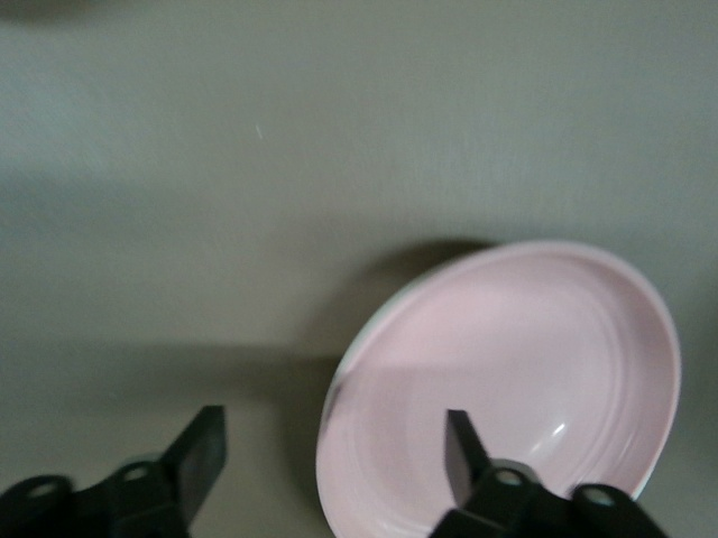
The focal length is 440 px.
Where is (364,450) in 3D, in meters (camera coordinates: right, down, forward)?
(0.001, 0.085, 0.210)

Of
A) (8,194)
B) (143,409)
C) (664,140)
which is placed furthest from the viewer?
(664,140)

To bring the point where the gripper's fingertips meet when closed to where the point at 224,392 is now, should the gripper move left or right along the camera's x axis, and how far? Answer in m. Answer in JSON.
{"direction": "left", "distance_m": 0.058}

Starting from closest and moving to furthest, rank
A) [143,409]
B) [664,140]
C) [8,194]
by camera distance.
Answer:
[8,194], [143,409], [664,140]

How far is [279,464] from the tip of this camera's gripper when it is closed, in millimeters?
81

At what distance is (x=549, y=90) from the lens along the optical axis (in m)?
0.22

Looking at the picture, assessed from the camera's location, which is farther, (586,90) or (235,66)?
(586,90)

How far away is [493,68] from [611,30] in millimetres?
68

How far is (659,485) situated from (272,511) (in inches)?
9.67

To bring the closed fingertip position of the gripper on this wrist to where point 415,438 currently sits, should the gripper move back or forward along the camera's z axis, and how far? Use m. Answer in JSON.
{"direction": "forward", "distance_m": 0.054}

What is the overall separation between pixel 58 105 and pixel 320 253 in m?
0.13

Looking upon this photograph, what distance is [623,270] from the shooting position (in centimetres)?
20.5

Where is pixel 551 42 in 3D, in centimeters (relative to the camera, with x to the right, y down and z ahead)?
(9.4, -11.5, 21.4)

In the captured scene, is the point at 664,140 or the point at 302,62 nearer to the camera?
the point at 302,62

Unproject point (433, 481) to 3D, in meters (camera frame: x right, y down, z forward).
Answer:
(0.037, 0.108, 0.226)

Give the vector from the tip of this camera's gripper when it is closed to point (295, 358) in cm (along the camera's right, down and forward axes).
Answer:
(-2.3, -2.0, 5.5)

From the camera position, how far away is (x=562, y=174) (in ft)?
0.75

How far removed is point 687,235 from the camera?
249 millimetres

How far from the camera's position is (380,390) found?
20.7cm

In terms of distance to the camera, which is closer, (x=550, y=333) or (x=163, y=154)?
(x=163, y=154)

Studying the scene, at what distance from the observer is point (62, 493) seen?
0.328ft

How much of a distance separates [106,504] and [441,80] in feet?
0.68

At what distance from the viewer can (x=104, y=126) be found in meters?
0.18

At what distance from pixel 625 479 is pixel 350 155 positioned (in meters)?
0.23

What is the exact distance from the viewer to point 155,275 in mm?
200

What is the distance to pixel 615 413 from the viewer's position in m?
0.24

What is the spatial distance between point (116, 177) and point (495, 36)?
0.19 metres
